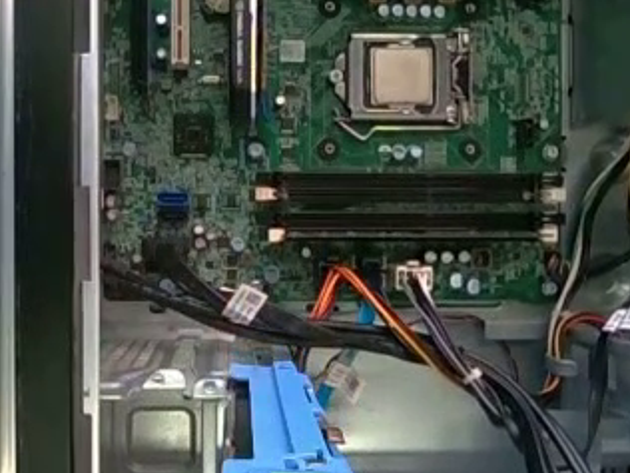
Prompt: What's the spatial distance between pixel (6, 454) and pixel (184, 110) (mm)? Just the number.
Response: 209

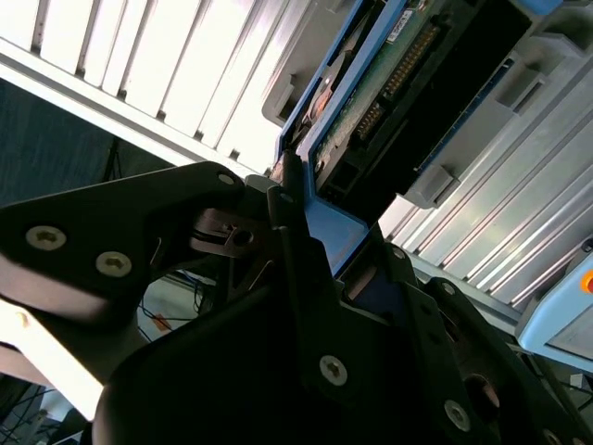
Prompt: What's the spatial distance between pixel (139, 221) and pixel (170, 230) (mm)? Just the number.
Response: 15

